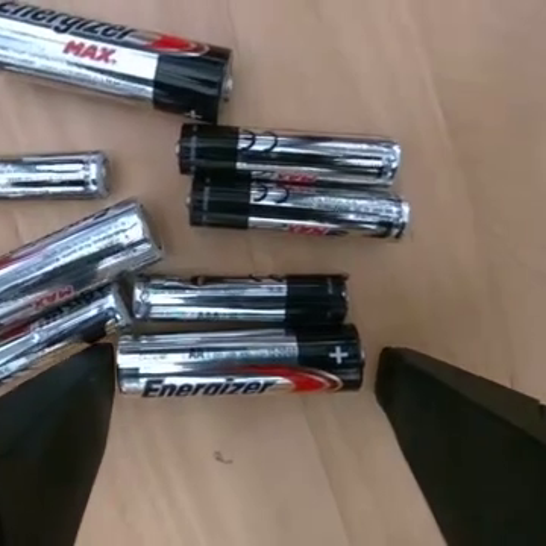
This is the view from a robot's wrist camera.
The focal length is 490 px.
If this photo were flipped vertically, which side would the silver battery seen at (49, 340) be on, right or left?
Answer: left
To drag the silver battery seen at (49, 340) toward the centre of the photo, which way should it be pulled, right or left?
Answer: right
